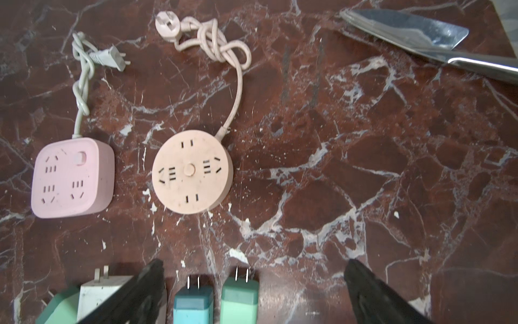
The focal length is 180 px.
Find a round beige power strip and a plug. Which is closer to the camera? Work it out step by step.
Round beige power strip: pixel (193, 171), depth ≈ 22.9 cm
Plug: pixel (108, 57), depth ≈ 27.9 cm
Depths: 22.9 < 27.9
Answer: round beige power strip
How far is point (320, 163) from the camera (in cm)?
24.5
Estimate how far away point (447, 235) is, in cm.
21.6
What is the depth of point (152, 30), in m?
0.313
